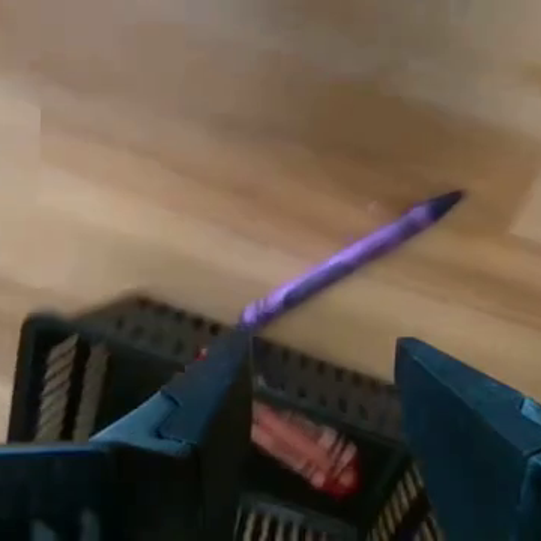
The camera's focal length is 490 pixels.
> What move in the plane normal to the approach direction makes the tool tip face the purple crayon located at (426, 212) head-on?
Right: 3.7 centimetres, up: 1.5 centimetres
> What's the remaining forward stroke to the purple crayon?
7.0 centimetres
> Side of the dark basket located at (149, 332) with respect to the end effector: left or right?
Left
> Forward distance along the approach axis, fingertips to the dark basket?
4.2 centimetres
